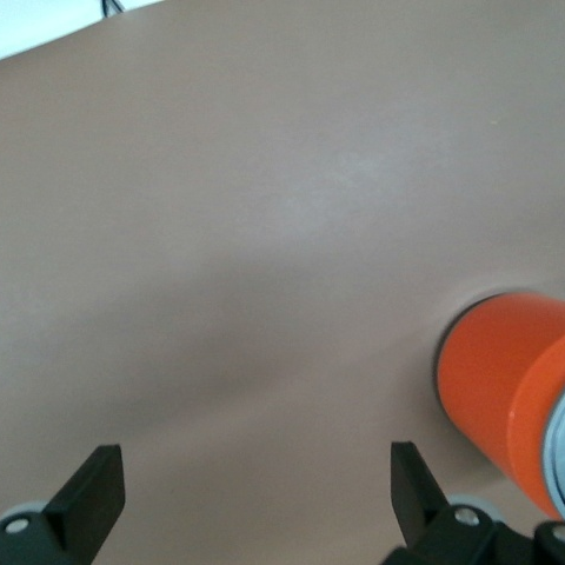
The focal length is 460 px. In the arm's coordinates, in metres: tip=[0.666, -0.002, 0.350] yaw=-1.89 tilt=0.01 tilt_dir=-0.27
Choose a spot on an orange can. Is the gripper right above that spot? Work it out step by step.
Orange can: pixel (550, 383)
Going straight down, the gripper lands at: (275, 305)
Error right in the picture ≈ 0.209 m
Error up in the picture ≈ -0.036 m
Picture right, in the arm's axes = (cos(yaw), sin(yaw)) = (cos(-1.89), sin(-1.89)) = (-0.314, -0.949)
Picture up, in the arm's axes = (-sin(yaw), cos(yaw)) = (0.949, -0.314)
Move = error right × picture right + error up × picture up = 0.209 × (-0.314, -0.949) + (-0.036) × (0.949, -0.314) = (-0.100, -0.187) m
New position = tip + move = (0.666, -0.002) + (-0.100, -0.187) = (0.566, -0.189) m
Distance to move = √((-0.100)² + (-0.187)²) = 0.212 m
Lined up (within 0.02 m)? 0.212 ≥ 0.02, so no
